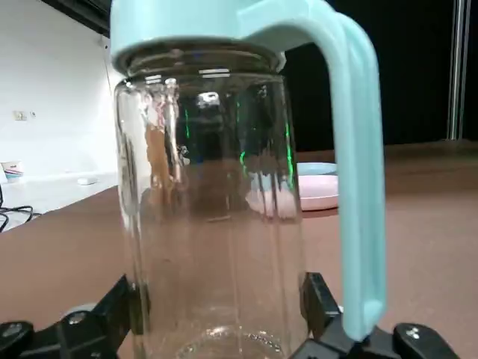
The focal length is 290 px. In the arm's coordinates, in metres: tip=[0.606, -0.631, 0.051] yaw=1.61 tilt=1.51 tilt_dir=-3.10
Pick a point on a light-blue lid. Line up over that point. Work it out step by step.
Light-blue lid: pixel (194, 29)
Spot straight below the gripper: (235, 358)
Error right in the picture ≈ 0.005 m (measured parallel to the ground, though from here the point appears left of the landing spot)
Error up in the picture ≈ -0.043 m (measured parallel to the ground, though from here the point appears above the landing spot)
Picture right, in the arm's axes = (cos(yaw), sin(yaw)) = (cos(1.61), sin(1.61)) = (-0.039, 0.999)
Picture up, in the arm's axes = (-sin(yaw), cos(yaw)) = (-0.999, -0.039)
Move = error right * picture right + error up * picture up = 0.005 * (-0.039, 0.999) + (-0.043) * (-0.999, -0.039) = (0.043, 0.007) m
Goal = tip + move = (0.606, -0.631) + (0.043, 0.007) = (0.649, -0.624) m
Distance to move = sqrt(0.043^2 + 0.007^2) = 0.044 m
Lined up already (within 0.02 m)? 0.044 >= 0.02, so no
